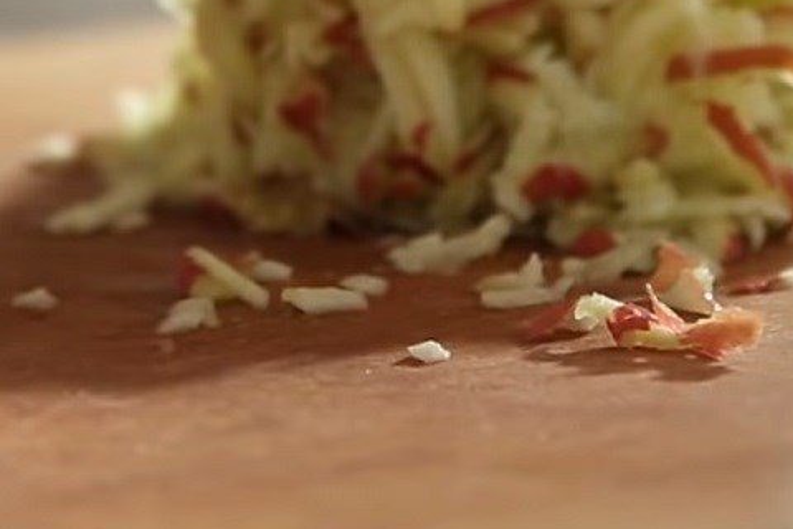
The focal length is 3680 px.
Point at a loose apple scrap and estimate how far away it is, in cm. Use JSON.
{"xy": [658, 313], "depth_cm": 45.4}
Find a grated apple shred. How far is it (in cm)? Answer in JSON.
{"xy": [554, 38], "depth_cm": 51.7}
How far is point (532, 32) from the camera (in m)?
0.514
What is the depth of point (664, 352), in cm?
44.5
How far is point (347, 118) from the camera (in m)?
0.524
